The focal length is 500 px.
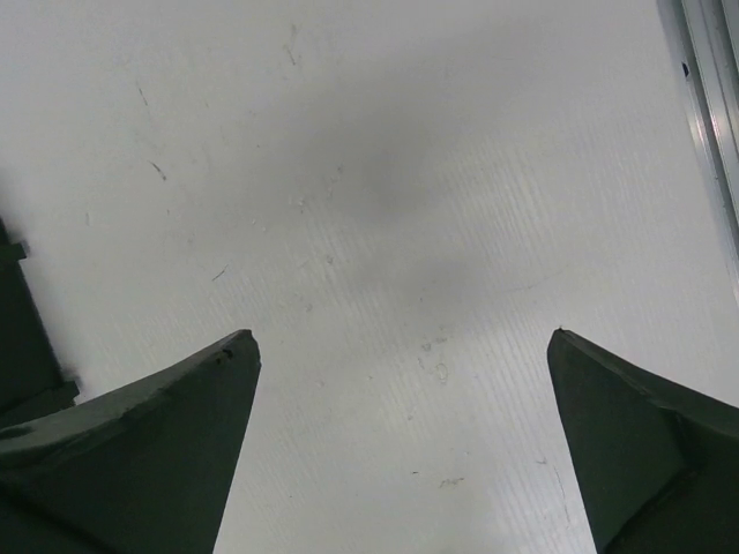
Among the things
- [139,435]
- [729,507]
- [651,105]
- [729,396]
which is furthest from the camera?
[729,396]

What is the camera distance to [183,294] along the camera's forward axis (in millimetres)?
313

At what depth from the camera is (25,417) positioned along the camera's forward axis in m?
0.300

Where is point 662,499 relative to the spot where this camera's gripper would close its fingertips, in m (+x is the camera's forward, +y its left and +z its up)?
(-0.069, -0.039, -0.018)

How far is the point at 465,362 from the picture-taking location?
30.4 cm

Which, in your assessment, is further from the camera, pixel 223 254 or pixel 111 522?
pixel 223 254

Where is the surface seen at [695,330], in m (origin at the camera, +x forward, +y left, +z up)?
(0.286, -0.198, -0.033)

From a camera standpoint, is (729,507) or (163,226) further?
(163,226)

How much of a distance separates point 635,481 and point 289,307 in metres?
0.240

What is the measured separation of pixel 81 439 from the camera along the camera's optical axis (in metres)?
0.075

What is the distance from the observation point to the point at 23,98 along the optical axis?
302 millimetres

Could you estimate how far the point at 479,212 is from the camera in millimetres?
286

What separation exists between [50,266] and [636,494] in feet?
1.108

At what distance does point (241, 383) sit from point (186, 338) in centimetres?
19.7

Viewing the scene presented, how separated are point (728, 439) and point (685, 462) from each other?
0.034 ft

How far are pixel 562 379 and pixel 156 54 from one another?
279 mm

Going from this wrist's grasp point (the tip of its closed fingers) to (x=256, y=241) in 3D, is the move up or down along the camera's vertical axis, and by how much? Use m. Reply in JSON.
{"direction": "up", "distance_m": 0.040}

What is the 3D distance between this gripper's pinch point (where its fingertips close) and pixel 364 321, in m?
0.157

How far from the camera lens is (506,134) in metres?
0.276

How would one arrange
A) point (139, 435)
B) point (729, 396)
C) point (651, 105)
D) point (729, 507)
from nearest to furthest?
point (729, 507)
point (139, 435)
point (651, 105)
point (729, 396)

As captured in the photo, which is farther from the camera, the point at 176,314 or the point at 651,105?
the point at 176,314

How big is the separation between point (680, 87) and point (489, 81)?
4.21 inches

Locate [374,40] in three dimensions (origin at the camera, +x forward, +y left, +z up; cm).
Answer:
(27.5, -0.3, 13.0)

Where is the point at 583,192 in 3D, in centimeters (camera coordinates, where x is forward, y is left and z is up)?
(27.8, -12.4, 4.9)

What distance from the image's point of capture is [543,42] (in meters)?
0.266

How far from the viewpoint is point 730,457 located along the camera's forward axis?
0.062 m

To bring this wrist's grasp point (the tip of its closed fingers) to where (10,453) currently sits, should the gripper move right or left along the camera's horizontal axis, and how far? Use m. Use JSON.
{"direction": "left", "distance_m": 0.054}
